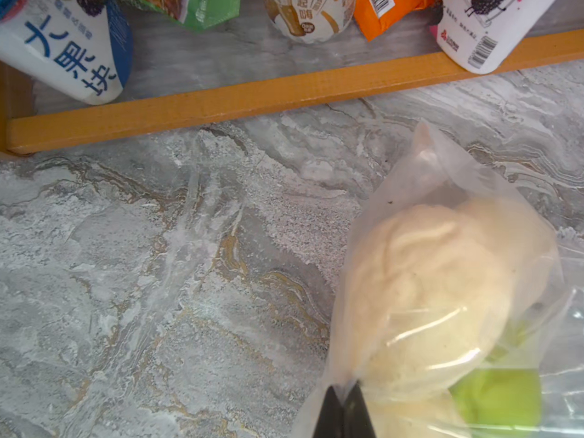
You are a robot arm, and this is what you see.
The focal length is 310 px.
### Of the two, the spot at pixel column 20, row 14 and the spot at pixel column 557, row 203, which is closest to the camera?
spot at pixel column 20, row 14

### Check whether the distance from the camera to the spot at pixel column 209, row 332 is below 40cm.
Yes.

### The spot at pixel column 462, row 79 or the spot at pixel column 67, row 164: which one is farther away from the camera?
spot at pixel column 67, row 164

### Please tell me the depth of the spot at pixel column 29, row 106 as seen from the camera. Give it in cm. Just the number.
24.7

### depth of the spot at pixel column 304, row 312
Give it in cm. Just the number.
22.4

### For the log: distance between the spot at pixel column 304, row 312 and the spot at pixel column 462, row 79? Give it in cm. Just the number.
20.3

